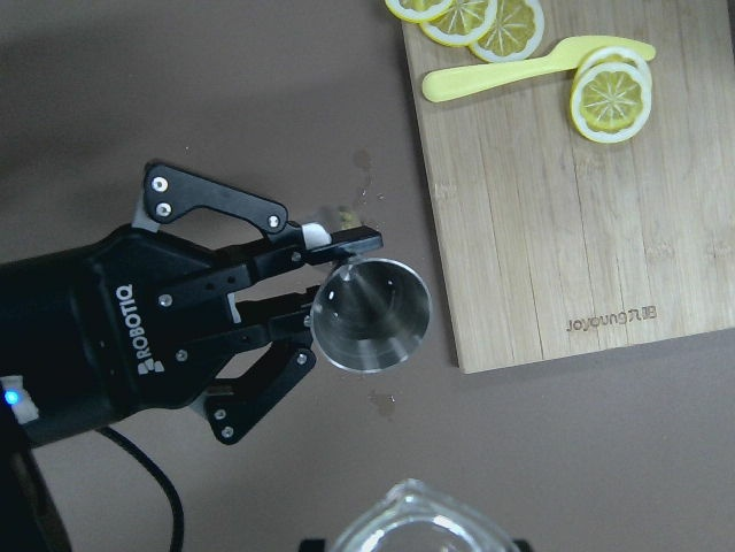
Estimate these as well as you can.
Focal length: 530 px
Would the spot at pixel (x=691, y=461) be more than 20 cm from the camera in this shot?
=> yes
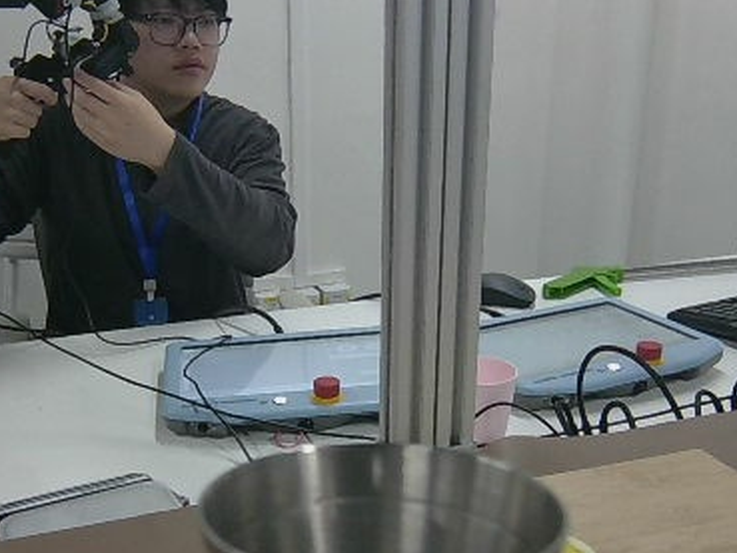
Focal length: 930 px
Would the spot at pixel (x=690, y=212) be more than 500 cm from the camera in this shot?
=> no
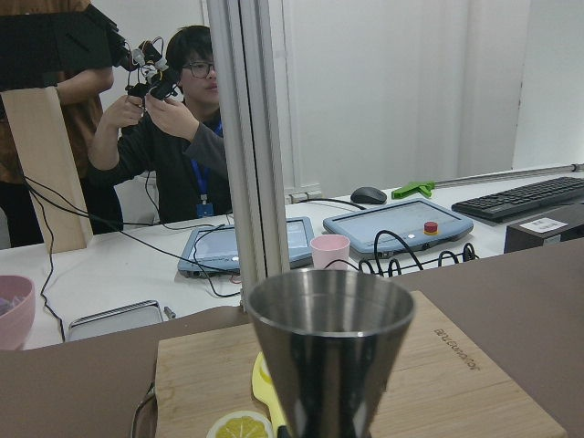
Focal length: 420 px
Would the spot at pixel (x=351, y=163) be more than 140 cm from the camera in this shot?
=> yes
